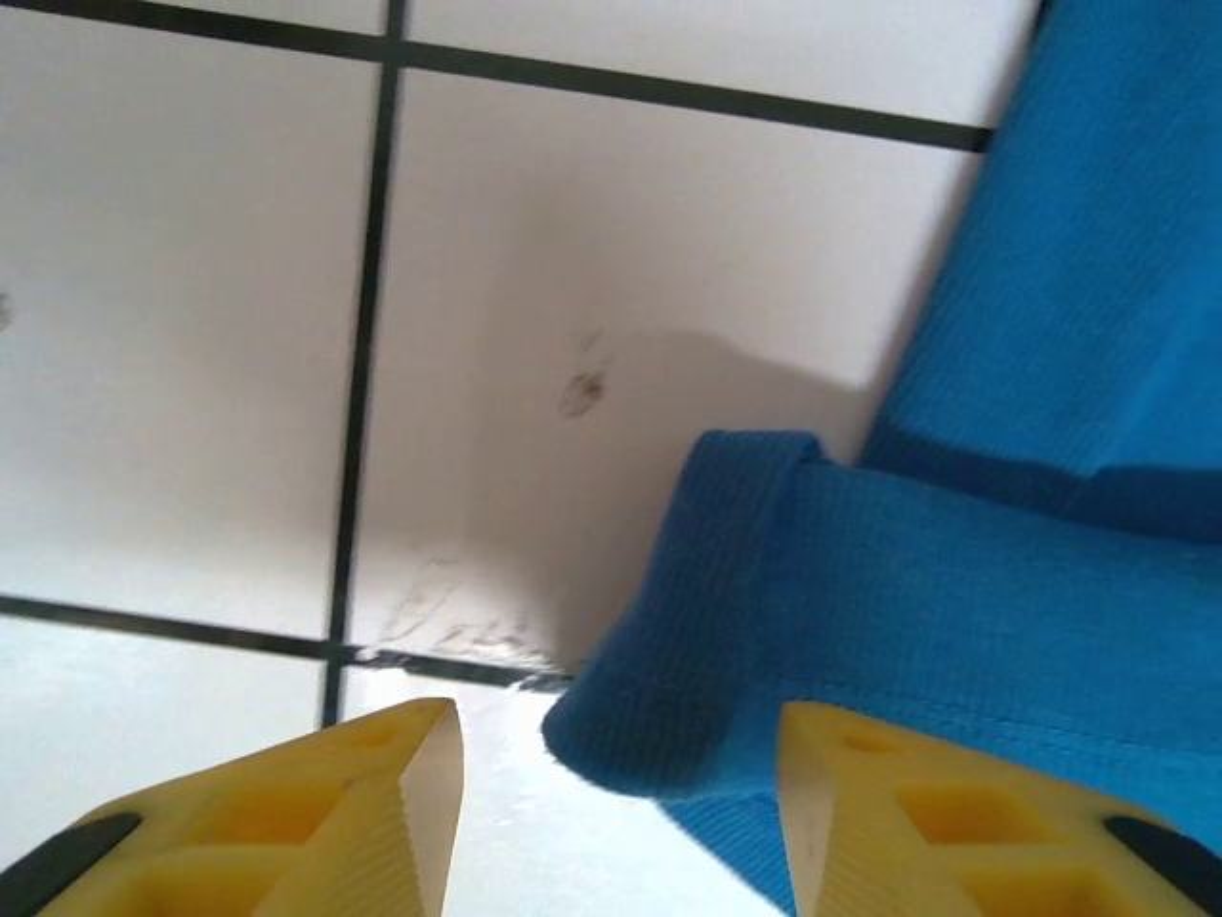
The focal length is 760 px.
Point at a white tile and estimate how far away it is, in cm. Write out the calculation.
Pixel: (184, 172)
Endpoints: (135, 609), (189, 39)
Size in pixels = √((189 - 135)² + (609 - 39)²) = 573 px
Real size ≈ 9.5 cm
Depth = focal length × real size / size in pixels = 760 × 9.5 / 573 = 12.6 cm
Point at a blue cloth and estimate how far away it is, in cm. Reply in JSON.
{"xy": [1062, 478], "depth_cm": 12.3}
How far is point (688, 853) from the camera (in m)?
0.138
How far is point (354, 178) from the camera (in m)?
0.120
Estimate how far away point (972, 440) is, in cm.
12.2
